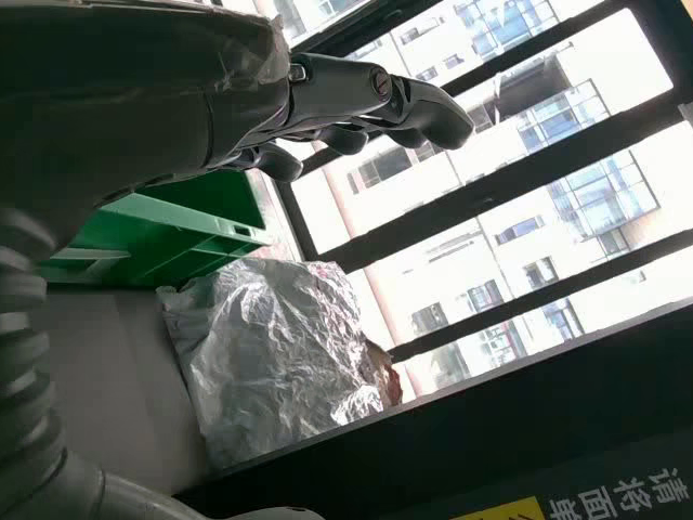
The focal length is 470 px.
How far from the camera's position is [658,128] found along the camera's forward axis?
76.96 inches

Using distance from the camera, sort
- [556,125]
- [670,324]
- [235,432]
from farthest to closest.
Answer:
[556,125] → [235,432] → [670,324]

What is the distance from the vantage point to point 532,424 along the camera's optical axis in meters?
0.235

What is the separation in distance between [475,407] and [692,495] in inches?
4.03

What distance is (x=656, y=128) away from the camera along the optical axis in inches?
76.98

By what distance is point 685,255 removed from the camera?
1952 millimetres

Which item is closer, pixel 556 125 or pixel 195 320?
pixel 195 320

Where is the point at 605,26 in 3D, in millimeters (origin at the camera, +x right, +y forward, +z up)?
(1150, 2028, 1035)

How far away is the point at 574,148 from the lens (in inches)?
82.29

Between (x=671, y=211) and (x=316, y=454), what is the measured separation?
7.253 ft

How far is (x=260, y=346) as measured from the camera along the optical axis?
430 millimetres

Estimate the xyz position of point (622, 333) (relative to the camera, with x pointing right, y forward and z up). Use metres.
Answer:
(0.136, 0.226, -0.036)

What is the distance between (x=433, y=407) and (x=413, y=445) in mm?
24

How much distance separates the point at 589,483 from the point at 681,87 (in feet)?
7.422

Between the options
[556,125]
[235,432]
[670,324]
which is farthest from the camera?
[556,125]

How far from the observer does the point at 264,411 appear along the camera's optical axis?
1.269 ft

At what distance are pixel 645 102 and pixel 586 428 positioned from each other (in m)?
2.226

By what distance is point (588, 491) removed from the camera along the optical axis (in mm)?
222

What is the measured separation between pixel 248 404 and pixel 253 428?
0.021 meters

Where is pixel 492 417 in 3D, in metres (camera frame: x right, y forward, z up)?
(0.077, 0.242, -0.083)

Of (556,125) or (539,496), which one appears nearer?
(539,496)

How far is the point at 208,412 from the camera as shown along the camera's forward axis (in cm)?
36.6
